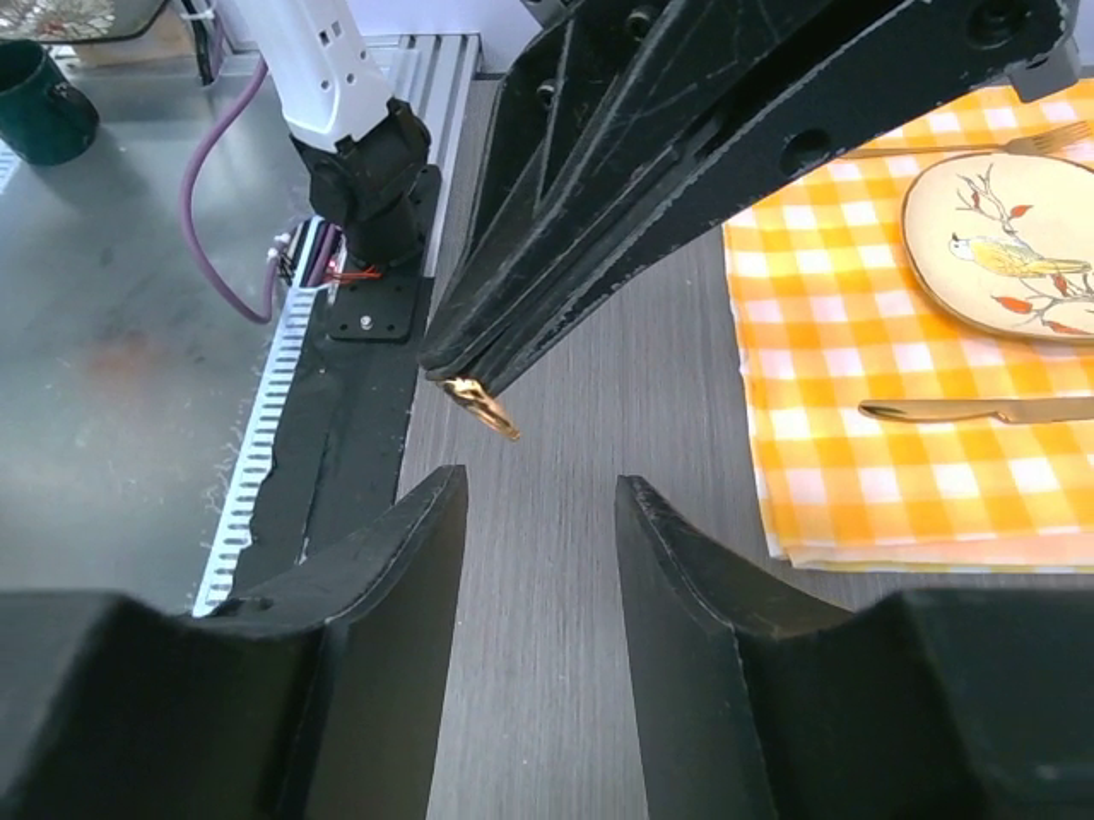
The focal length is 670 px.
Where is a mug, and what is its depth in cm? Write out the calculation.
Pixel: (47, 120)
Edge pixels: (49, 55), (49, 164)
Apparent span = 164 - 55 = 109 px
Physical span ≈ 10.4 cm
Distance from the camera = focal length · physical span / apparent span = 670 · 10.4 / 109 = 63.9 cm
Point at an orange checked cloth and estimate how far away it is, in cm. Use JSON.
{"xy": [838, 325], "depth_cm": 52.2}
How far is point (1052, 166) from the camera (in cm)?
56.2
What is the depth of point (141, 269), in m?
0.61
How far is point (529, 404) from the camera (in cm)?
51.5
